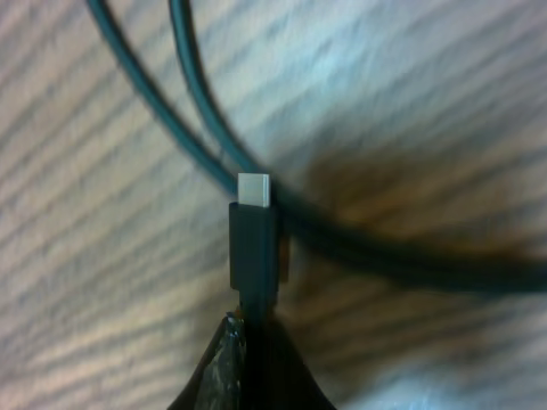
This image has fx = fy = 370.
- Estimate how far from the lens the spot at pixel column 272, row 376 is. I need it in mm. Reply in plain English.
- The z-distance from the camera to the spot at pixel column 272, row 376 is 66 mm.
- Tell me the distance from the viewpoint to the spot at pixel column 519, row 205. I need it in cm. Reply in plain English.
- The camera sees the spot at pixel column 519, row 205 at a depth of 8.4 cm.
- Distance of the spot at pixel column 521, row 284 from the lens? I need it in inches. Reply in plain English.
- The spot at pixel column 521, row 284 has a depth from the camera of 3.3 in.
